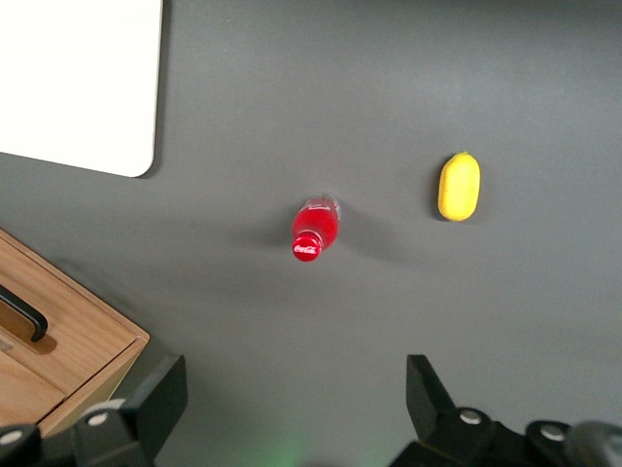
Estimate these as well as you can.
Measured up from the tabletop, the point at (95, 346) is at 0.08 m.
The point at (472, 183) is 0.05 m above the tabletop.
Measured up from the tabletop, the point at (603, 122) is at 0.00 m.
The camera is 0.52 m above the tabletop.
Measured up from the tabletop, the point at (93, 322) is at 0.05 m.
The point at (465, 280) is 0.00 m above the tabletop.
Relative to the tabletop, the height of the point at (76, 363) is 0.12 m.
